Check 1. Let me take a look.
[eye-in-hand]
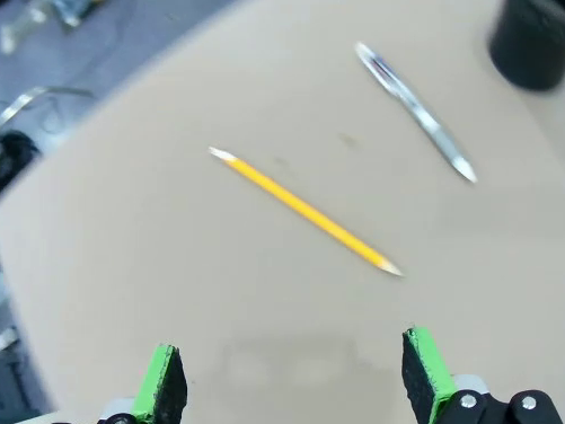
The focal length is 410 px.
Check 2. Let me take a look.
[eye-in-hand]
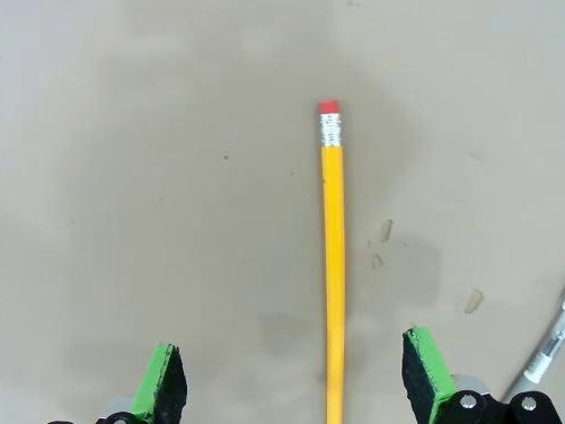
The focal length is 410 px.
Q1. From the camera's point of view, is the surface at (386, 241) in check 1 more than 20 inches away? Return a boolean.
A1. False

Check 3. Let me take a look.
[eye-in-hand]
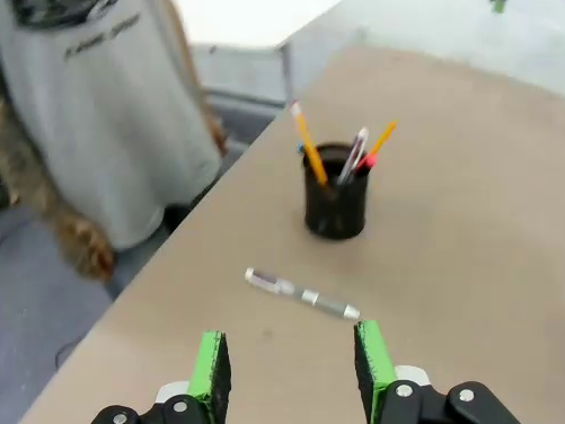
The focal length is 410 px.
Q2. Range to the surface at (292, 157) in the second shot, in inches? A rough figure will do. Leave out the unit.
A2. 6

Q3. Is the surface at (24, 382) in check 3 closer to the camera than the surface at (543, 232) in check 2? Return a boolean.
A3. False

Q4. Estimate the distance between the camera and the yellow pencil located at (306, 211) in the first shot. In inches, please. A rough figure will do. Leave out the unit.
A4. 12

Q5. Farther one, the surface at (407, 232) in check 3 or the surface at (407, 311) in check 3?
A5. surface at (407, 232) in check 3

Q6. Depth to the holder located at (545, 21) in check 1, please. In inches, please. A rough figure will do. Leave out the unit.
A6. 9

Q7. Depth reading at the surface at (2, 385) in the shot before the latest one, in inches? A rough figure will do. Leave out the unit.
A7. 8

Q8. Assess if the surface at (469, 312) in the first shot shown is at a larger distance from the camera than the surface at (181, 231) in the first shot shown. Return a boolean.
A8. False

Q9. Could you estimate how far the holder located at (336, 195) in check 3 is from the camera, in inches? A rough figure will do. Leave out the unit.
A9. 19

